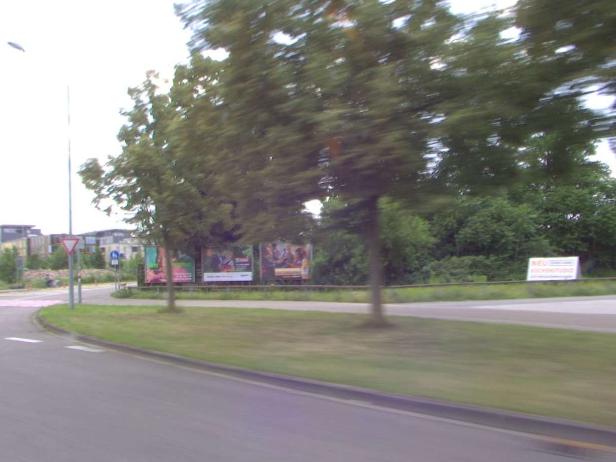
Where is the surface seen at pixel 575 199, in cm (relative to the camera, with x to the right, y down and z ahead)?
(2203, -246, 4041)

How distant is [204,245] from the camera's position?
3562 cm

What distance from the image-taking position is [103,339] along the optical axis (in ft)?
34.8

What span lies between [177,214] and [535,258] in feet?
80.9

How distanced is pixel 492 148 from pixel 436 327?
187 inches

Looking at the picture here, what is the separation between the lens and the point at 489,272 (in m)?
34.3

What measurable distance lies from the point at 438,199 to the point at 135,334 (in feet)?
23.7

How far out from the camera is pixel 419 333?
12237mm

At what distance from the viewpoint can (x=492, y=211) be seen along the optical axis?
36.5 meters

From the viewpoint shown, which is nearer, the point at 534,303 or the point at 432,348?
the point at 432,348

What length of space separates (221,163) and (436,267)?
2485cm

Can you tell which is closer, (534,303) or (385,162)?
(385,162)

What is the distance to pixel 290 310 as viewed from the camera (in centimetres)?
1844

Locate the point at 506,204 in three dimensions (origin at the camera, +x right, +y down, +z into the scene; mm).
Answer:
(15603, -2019, 38702)

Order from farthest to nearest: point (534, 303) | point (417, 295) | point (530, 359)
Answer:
point (417, 295), point (534, 303), point (530, 359)

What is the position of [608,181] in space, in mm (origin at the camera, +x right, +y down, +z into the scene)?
(23906, -3756, 39151)

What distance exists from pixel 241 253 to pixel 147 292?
784 centimetres

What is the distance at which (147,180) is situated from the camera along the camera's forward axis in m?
17.1

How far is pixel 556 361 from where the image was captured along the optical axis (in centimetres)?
846

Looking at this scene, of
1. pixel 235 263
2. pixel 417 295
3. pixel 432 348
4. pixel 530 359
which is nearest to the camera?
pixel 530 359

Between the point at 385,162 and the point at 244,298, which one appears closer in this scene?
the point at 385,162

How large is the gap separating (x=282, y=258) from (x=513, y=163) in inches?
956

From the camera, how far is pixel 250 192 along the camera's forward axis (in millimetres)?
13242
